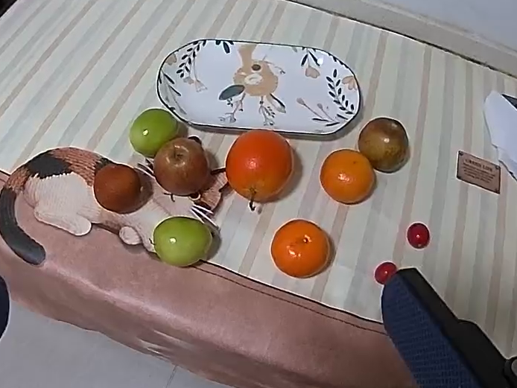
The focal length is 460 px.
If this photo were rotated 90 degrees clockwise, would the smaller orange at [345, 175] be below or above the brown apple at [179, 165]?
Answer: Below
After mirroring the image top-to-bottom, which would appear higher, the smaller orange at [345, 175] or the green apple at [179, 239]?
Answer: The green apple
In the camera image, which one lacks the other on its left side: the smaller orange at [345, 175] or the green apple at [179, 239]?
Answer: The green apple
